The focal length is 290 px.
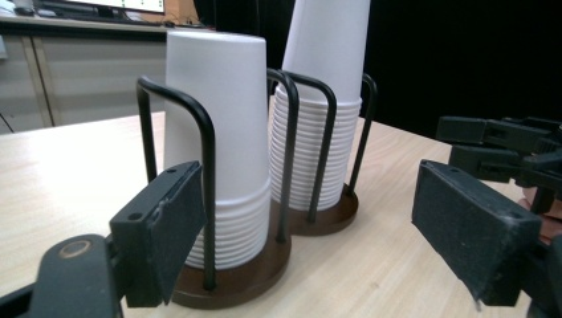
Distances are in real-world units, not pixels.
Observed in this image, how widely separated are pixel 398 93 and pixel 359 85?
0.560 metres

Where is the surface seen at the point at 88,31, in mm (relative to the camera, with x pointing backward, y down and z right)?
(-1025, -462, -695)

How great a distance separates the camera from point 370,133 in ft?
1.675

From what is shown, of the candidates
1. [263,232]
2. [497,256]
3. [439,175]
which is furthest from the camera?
[263,232]

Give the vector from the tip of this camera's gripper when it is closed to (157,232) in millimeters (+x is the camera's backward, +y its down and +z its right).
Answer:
(47, 10, -39)

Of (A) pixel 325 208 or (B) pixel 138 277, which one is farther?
(A) pixel 325 208

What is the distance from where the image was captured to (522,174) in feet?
0.637

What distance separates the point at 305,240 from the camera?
0.242m

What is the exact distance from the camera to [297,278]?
0.205 metres

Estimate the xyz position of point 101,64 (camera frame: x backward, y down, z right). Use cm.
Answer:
(-141.4, -47.3, -89.2)

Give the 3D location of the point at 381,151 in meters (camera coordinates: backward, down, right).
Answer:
(-0.436, -0.012, 0.151)

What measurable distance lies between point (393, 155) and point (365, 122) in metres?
0.189

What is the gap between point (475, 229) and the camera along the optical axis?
7.0cm

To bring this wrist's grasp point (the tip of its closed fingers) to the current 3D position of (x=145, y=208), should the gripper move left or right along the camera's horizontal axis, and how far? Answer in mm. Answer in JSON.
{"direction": "left", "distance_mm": 42}

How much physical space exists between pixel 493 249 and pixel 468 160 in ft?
0.563

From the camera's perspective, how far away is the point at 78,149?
1.157ft

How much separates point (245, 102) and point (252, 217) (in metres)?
0.074

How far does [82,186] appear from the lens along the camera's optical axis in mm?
283

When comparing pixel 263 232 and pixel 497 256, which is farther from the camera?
pixel 263 232

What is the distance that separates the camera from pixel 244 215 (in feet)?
0.588

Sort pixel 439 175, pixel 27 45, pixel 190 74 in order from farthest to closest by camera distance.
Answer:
pixel 27 45
pixel 190 74
pixel 439 175

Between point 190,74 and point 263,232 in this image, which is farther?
point 263,232

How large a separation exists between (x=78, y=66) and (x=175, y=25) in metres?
0.617

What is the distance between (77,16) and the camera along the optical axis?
55.90 inches

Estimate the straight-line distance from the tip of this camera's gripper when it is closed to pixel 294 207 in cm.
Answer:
15.1

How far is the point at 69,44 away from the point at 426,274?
1.642m

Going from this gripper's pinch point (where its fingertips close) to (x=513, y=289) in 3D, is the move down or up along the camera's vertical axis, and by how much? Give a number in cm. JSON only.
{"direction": "down", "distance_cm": 2.2}
